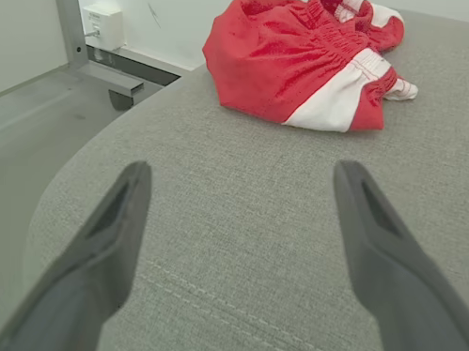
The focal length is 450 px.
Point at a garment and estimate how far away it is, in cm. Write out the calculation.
Location: (307, 59)
Endpoints: (207, 67), (381, 56)
Apparent size = √((381 - 207)² + (67 - 56)²) = 174 px
Actual size ≈ 12.8 cm
Depth = focal length · actual size / apparent size = 450 · 12.8 / 174 = 33.1 cm
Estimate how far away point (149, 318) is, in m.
0.24
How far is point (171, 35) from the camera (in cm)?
99.8
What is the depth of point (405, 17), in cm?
51.5
